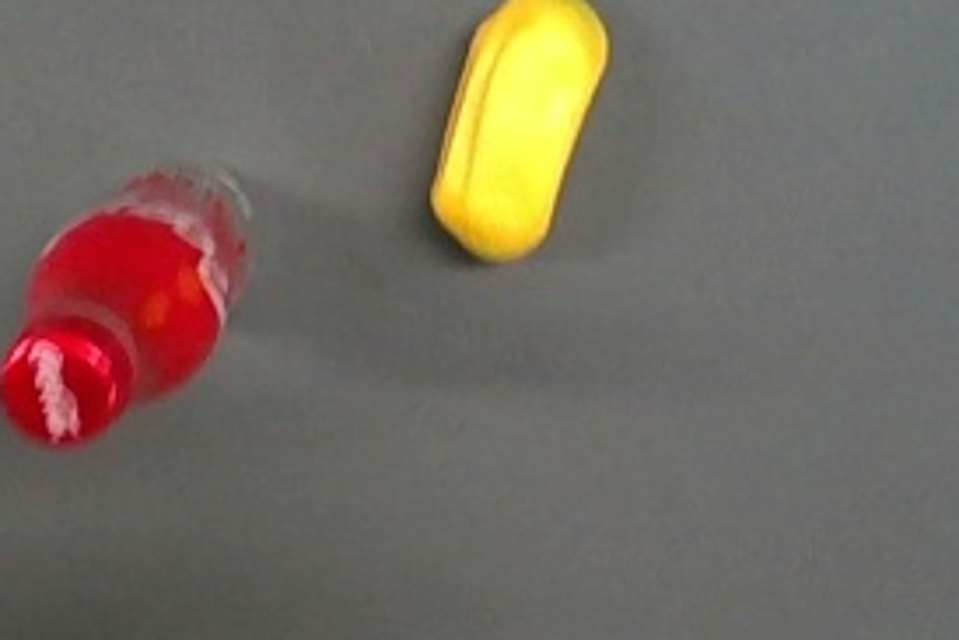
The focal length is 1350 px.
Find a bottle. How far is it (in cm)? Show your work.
Pixel: (134, 288)
Edges: (70, 229), (180, 378)
Apparent size = sqrt((180 - 70)**2 + (378 - 229)**2) = 185 px
Physical size ~ 4.7 cm
Distance = focal length * physical size / apparent size = 1350 * 4.7 / 185 = 34.3 cm
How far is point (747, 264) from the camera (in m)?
0.454
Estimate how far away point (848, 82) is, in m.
0.432
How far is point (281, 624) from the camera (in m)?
0.508
